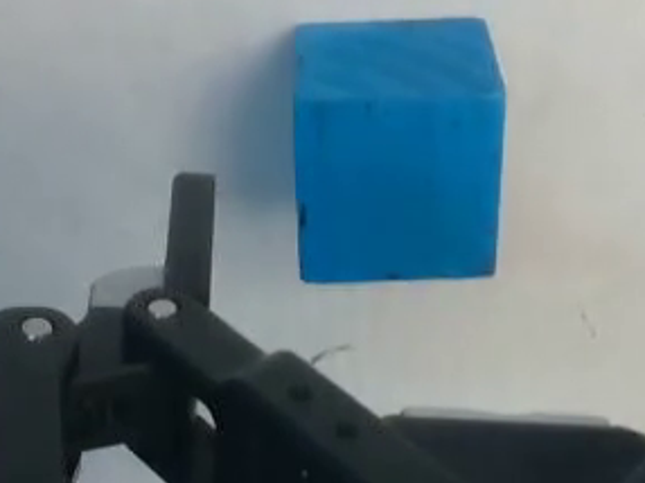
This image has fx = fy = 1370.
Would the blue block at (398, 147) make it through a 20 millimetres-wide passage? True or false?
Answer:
False.
